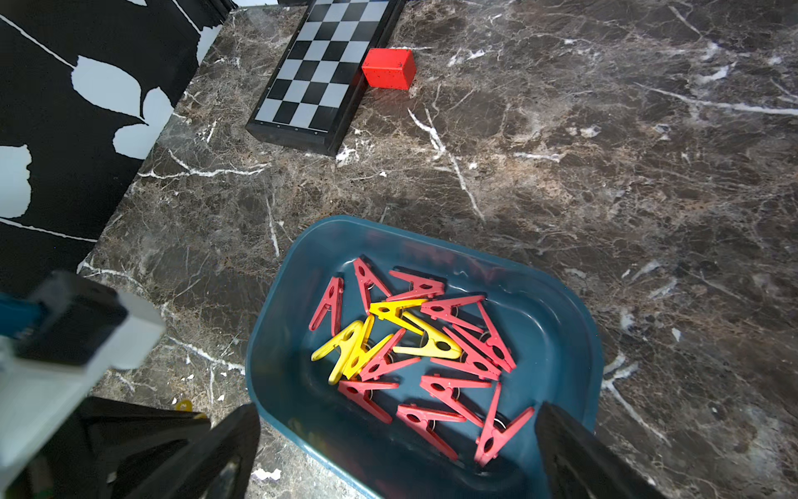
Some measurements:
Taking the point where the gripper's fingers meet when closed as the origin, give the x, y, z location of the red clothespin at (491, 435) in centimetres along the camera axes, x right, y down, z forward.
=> (7.3, 7.5, 11.6)
